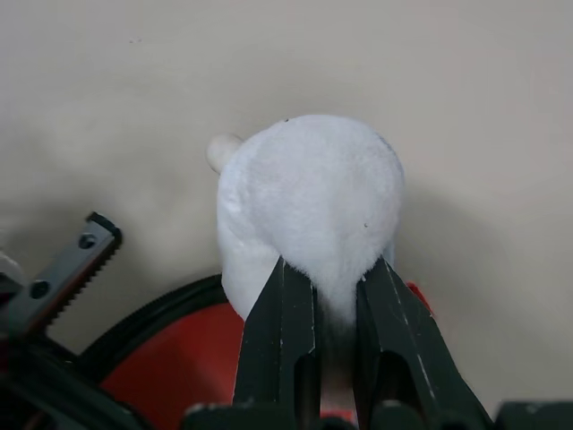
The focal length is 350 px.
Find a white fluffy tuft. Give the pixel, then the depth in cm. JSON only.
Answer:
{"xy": [309, 197], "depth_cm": 7.4}

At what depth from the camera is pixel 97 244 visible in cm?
12.2

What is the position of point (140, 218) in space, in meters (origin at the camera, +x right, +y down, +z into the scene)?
(-0.078, 0.002, 0.193)

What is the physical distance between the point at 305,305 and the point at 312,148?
0.113 ft

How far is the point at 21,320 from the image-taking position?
0.101 metres

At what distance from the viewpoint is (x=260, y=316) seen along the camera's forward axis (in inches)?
2.59

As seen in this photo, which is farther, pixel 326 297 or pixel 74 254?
pixel 74 254

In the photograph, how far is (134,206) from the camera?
0.197 meters

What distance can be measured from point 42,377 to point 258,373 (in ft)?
0.263

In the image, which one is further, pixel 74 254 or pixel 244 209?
pixel 74 254

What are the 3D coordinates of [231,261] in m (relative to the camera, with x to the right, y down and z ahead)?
(-0.014, 0.013, 0.098)

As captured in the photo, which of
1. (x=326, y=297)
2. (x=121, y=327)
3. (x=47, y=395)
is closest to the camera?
(x=326, y=297)

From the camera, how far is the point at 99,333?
0.543 feet

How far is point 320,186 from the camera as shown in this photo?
74mm

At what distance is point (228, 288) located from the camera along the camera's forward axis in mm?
105

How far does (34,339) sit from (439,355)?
0.110 metres

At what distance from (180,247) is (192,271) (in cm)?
1.5

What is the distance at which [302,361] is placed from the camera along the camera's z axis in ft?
0.195
